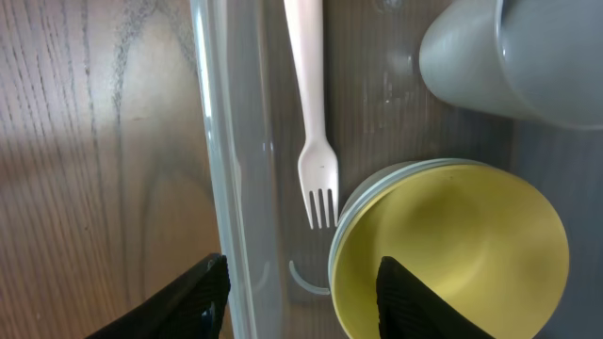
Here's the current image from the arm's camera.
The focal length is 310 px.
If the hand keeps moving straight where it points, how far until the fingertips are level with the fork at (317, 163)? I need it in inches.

Approximately 4.2 in.

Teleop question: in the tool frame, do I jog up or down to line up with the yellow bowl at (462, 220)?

The gripper should go down.

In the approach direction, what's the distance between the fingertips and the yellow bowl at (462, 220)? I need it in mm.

Still 95 mm.

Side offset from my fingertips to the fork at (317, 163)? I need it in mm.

11 mm right or so.

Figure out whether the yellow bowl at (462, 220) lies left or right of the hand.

From what I can see, right.

